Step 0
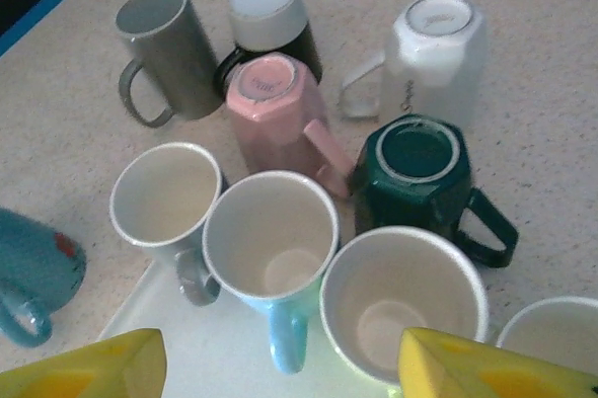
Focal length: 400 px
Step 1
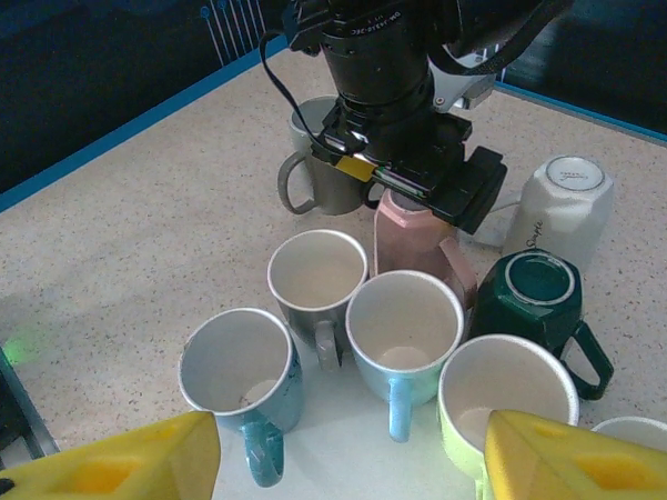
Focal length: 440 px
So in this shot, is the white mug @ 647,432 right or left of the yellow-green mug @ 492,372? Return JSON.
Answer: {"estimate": "right"}
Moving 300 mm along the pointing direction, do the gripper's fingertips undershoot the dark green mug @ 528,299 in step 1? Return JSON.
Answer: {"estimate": false}
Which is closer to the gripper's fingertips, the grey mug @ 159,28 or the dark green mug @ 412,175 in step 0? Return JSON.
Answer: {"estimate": "dark green mug"}
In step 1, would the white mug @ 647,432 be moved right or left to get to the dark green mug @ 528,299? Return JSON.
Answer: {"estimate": "left"}
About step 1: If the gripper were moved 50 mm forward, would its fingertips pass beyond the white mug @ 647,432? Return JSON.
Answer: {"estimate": false}
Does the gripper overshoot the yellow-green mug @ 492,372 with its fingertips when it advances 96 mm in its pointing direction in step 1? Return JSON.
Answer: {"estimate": false}
